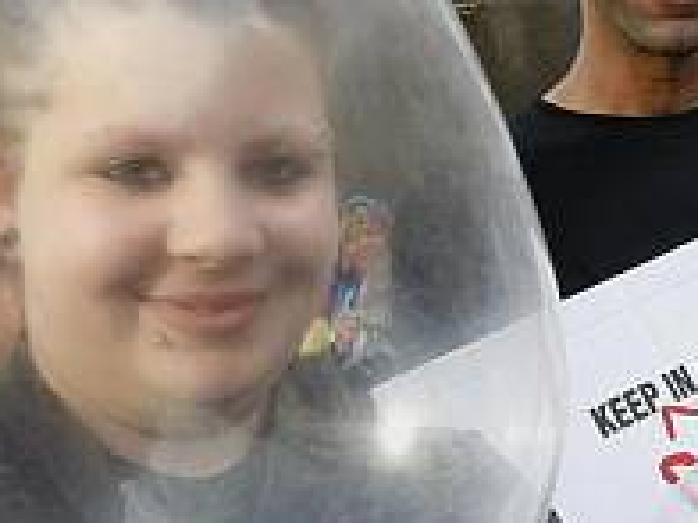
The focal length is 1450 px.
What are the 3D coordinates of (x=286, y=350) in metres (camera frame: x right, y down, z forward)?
(-0.03, 0.04, 0.64)

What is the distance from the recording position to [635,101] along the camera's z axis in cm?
180

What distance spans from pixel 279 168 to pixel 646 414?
1.22 metres

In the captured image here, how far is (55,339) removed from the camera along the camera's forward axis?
0.63 meters

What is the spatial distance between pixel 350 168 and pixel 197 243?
8 centimetres

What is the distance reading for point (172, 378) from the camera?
0.63 metres

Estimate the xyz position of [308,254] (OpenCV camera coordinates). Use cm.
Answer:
(-2, 0, 63)

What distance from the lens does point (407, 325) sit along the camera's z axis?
67 centimetres

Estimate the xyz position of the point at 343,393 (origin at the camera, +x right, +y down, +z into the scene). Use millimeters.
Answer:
(-1, 59, 660)

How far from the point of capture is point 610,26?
1764mm

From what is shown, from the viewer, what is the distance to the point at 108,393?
0.64 meters

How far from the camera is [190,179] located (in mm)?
605

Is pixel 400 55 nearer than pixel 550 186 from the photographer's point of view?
Yes

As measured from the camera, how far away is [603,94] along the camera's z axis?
5.96ft

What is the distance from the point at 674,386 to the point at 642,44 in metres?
0.42

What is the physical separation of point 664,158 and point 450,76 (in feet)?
3.71

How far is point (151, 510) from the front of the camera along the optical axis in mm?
650

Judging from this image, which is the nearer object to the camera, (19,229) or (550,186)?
(19,229)

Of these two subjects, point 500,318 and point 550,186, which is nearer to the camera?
point 500,318

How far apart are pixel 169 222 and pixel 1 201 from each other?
70 millimetres

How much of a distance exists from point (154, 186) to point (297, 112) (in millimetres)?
68
